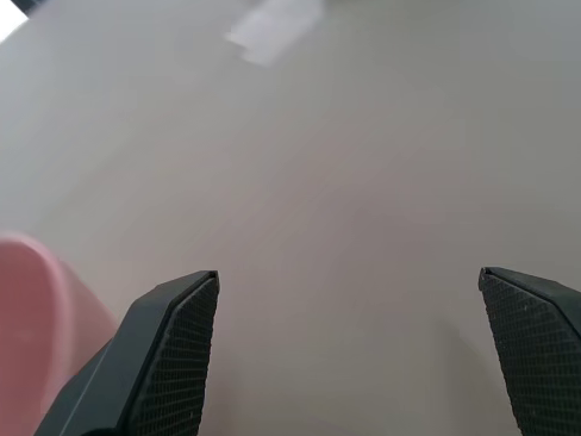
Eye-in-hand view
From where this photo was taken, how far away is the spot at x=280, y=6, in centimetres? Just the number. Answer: 28.9
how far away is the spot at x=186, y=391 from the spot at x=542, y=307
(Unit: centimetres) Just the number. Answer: 6.2
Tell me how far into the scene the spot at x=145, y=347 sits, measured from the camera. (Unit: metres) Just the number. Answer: 0.067
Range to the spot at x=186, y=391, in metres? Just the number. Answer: 0.077
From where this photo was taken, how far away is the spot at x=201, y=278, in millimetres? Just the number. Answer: 97
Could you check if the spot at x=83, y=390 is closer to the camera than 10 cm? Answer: Yes.
